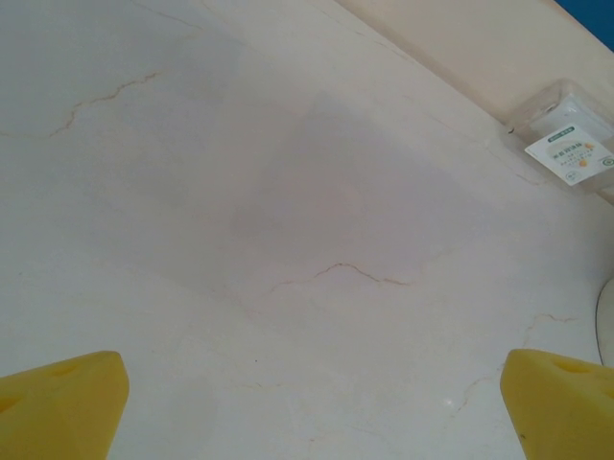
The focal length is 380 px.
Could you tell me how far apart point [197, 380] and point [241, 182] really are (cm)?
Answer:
14.5 centimeters
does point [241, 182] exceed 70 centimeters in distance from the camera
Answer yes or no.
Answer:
No
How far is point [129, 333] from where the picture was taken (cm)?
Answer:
22.6 centimeters
